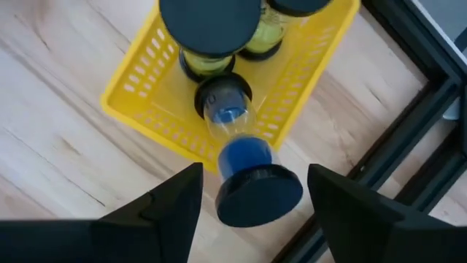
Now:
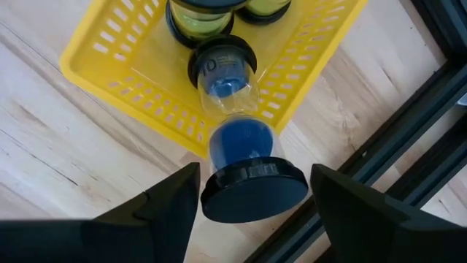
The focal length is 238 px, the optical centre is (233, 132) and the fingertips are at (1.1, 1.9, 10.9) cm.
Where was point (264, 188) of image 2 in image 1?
[262, 190]
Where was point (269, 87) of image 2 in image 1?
[268, 111]
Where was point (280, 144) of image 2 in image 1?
[278, 158]
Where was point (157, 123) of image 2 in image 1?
[175, 144]
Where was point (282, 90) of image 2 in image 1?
[278, 113]
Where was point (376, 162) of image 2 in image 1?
[374, 174]
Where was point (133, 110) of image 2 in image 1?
[155, 135]
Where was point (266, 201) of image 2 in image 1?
[266, 202]
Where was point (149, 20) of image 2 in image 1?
[166, 63]
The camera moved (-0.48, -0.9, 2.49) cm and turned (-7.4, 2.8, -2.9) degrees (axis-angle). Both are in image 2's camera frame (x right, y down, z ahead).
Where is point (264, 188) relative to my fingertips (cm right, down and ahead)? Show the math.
In image 1: (262, 190)
Lens distortion: small
Without the rotation = (262, 190) rotated by (7.4, -2.8, 2.9) degrees = (248, 159)
Parallax in y = 159 − 188 = -29 px
Pixels from centre = 159 − 132 = 27 px
Depth = (focal length × move down − pixels from centre × move ahead) / parallax = (238 × (-0.9) − 27 × 2.49) / (-29) = (-214.2 − 67.23) / (-29) = -281.43 / (-29) = 9.7 cm
Right of the camera = (x − centre x) × depth / focal length = (264 − 233) × 9.7 / 238 = 1.3 cm
Down from the camera = (y − centre y) × depth / focal length = (188 − 132) × 9.7 / 238 = 2.3 cm
Offset = (right, down, depth) − fingertips = (1.3, 2.3, 9.7) − (1.1, 1.9, 10.9) = (0.2, 0.4, -1.2) cm
Between the fingers? yes
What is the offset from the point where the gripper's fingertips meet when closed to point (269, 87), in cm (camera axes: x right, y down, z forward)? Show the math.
In image 1: (268, 111)
Lens distortion: small
Without the rotation = (268, 111) rotated by (7.4, -2.8, 2.9) degrees = (259, 81)
Parallax in x = 259 − 269 = -10 px
Pixels from centre = 259 − 233 = 26 px
Depth = (focal length × move right − pixels from centre × move ahead) / parallax = (238 × (-0.48) − 26 × 2.49) / (-10) = (-114.24 − 64.74) / (-10) = -178.98 / (-10) = 17.9 cm
Right of the camera = (x − centre x) × depth / focal length = (269 − 233) × 17.9 / 238 = 2.7 cm
Down from the camera = (y − centre y) × depth / focal length = (87 − 132) × 17.9 / 238 = -3.4 cm
Offset = (right, down, depth) − fingertips = (2.7, -3.4, 17.9) − (1.1, 1.9, 10.9) = (1.6, -5.3, 7.0) cm
Between the fingers? no
